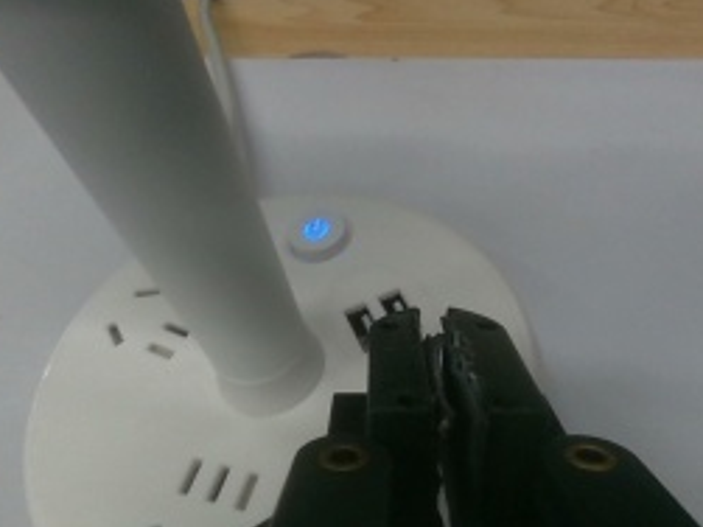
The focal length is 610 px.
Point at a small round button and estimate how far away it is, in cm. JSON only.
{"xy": [320, 234], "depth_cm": 15.4}
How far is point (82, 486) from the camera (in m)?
0.13
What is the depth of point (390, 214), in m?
0.16
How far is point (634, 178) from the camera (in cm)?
19.8
